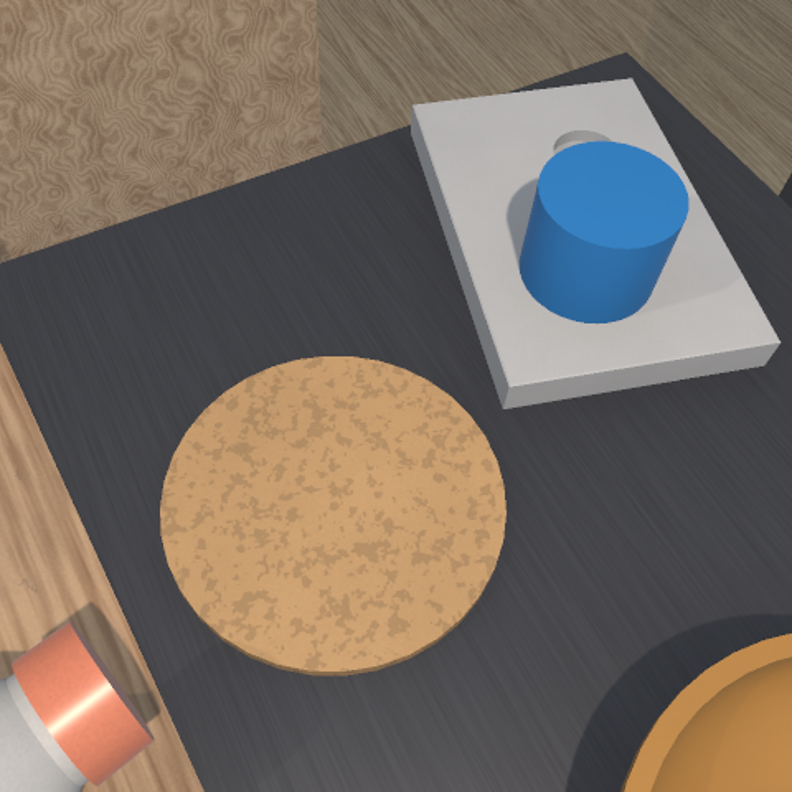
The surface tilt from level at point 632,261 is 90 deg.
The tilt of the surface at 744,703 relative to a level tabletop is 51 deg.
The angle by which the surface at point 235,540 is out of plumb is 90 deg.
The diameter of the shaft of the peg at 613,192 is 4.2 centimetres.
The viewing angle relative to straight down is 32 deg.
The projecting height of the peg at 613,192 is 3.3 centimetres.
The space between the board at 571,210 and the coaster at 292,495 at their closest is 1.1 centimetres.
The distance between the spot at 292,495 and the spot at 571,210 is 10.9 centimetres.
